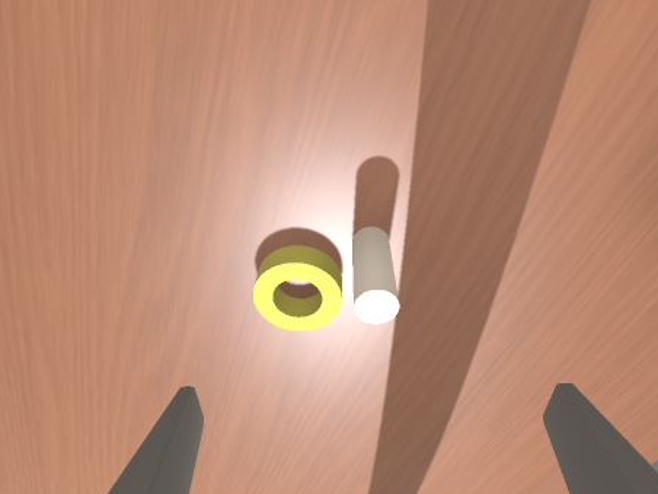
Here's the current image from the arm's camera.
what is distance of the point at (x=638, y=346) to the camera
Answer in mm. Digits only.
316
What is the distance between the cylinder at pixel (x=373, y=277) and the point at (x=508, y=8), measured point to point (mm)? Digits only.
141
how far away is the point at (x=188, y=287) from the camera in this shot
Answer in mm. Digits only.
298
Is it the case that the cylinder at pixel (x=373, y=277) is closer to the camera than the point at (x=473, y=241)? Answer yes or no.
Yes.
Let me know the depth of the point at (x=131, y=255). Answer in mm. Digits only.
284
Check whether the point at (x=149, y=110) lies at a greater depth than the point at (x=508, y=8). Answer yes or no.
Yes.
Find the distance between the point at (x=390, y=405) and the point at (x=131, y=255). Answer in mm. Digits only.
237
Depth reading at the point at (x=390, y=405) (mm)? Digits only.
363
